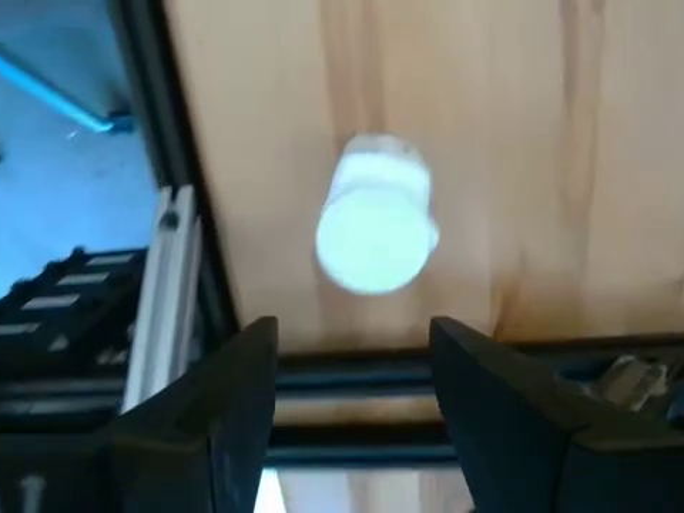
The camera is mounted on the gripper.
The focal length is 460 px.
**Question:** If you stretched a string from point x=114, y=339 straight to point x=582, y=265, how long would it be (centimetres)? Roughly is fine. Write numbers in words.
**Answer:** thirty centimetres

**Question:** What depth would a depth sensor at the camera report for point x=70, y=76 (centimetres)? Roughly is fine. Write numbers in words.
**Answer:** ninety-three centimetres

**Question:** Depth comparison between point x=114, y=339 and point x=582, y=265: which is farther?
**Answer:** point x=114, y=339

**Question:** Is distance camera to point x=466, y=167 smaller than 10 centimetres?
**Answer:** no

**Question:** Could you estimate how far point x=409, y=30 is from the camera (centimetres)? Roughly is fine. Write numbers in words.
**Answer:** twenty-one centimetres

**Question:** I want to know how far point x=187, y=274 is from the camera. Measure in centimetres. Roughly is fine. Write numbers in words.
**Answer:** twenty-four centimetres

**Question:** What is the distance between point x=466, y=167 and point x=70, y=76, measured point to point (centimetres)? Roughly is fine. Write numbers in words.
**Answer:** ninety-nine centimetres

